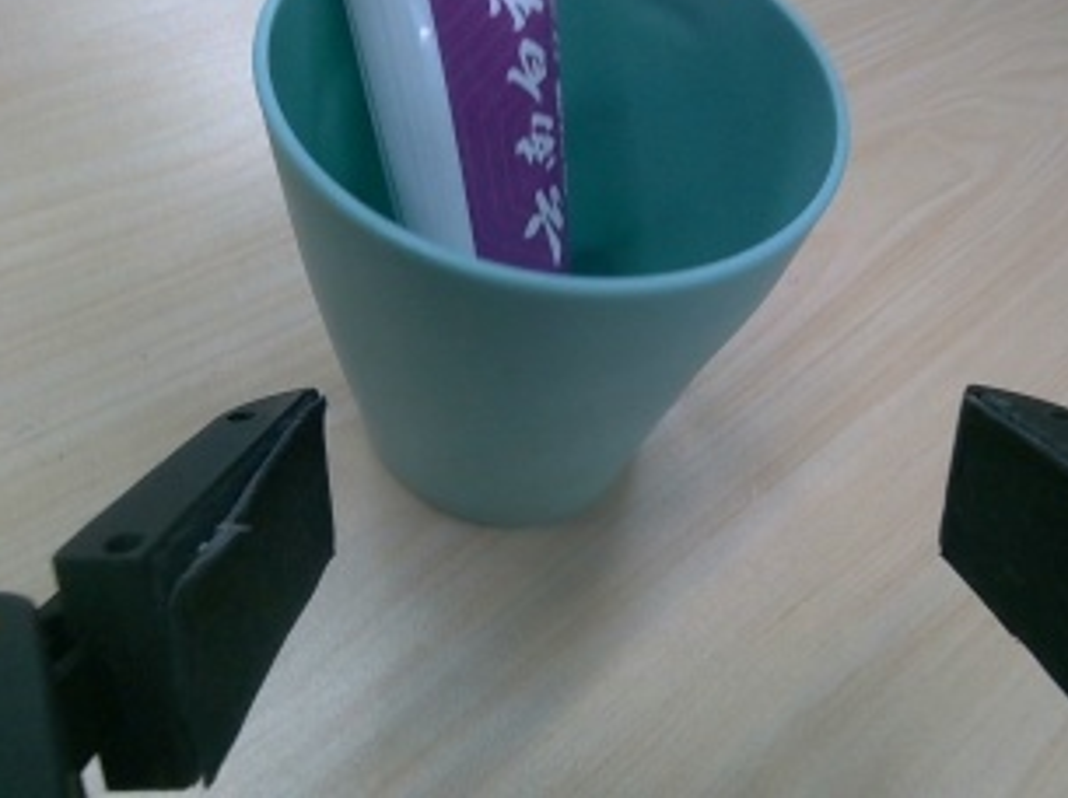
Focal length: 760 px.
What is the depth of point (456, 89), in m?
0.119
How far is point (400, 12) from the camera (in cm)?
11.1
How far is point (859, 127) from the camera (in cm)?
27.8
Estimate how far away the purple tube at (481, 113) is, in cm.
13.3
